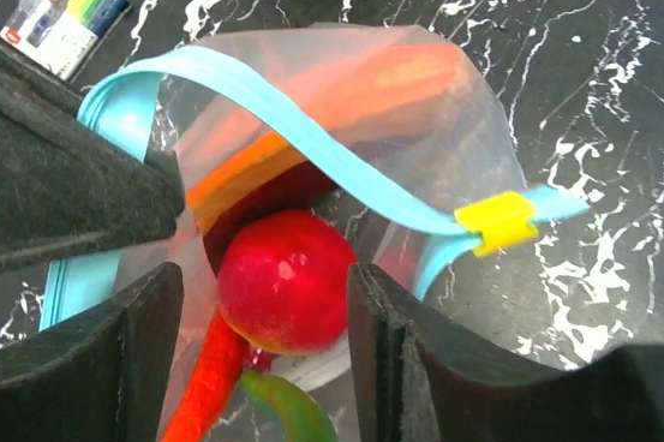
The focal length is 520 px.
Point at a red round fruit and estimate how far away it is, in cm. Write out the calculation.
Location: (288, 258)
Endpoints: (273, 352), (296, 210)
Apparent size = √((296 - 273)² + (352 - 210)²) = 144 px
Actual size ≈ 7.1 cm
Depth = focal length · actual size / apparent size = 520 · 7.1 / 144 = 25.6 cm
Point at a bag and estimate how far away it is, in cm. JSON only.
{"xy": [356, 105], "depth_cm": 16.7}
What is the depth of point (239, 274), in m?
0.253
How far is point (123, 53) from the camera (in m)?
0.451
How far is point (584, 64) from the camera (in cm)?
32.3
